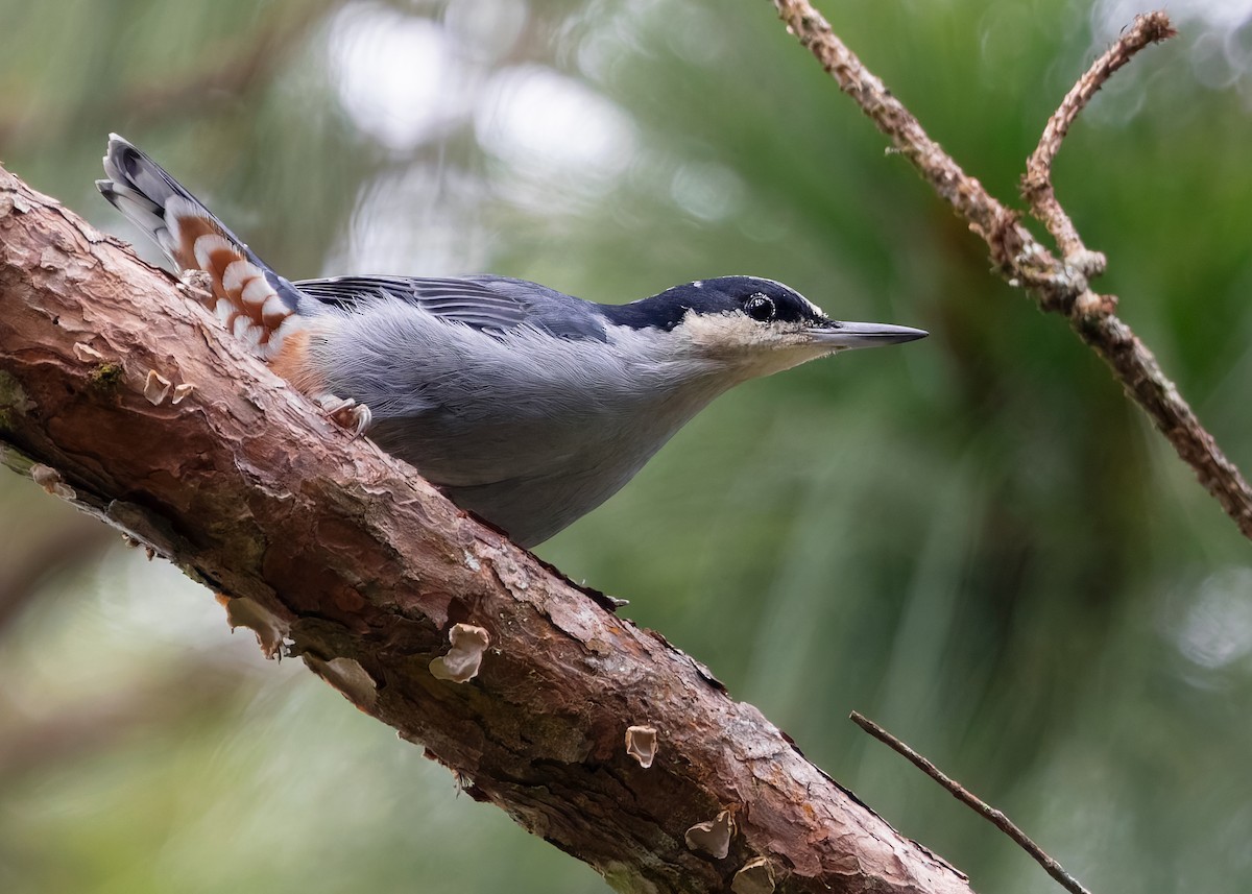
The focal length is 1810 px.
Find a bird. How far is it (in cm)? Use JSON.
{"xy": [490, 360], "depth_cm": 25.8}
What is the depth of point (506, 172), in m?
0.31
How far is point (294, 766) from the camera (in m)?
0.28
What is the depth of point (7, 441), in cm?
19.7
